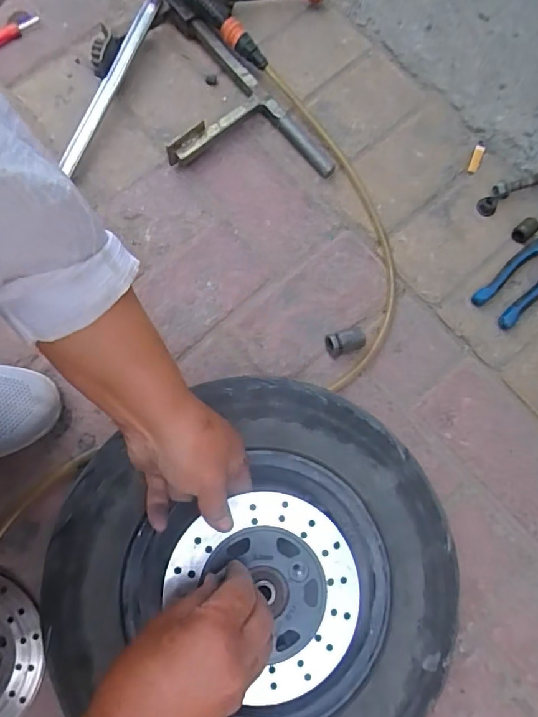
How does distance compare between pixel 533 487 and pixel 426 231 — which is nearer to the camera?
pixel 533 487

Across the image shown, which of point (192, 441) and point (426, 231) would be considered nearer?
point (192, 441)

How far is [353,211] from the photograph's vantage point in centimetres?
57.9

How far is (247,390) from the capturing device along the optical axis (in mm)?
434

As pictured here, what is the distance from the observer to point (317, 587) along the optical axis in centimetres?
38.7

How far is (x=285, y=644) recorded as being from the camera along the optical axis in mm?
375

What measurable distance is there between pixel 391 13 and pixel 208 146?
32.4cm

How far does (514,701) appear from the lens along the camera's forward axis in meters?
0.47

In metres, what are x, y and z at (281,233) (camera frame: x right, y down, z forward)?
(0.015, -0.145, 0.566)

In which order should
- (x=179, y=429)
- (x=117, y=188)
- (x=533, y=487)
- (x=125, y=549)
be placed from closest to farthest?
(x=179, y=429), (x=125, y=549), (x=533, y=487), (x=117, y=188)

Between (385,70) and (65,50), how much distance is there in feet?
1.33

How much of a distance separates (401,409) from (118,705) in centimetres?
37.3

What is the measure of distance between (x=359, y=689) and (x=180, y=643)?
0.20 meters

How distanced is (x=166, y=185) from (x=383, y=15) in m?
0.38

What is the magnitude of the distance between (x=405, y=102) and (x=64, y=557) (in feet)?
2.08

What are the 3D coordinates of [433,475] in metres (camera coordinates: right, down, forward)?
(0.174, 0.123, 0.514)

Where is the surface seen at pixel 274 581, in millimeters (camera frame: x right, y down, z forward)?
(4, 176, 385)

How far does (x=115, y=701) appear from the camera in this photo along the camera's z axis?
262mm

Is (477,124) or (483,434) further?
(477,124)

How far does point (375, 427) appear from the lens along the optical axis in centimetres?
44.5

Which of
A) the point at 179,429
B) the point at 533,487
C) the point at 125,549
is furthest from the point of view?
the point at 533,487

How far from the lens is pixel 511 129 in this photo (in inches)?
24.27

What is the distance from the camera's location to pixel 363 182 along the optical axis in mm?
589
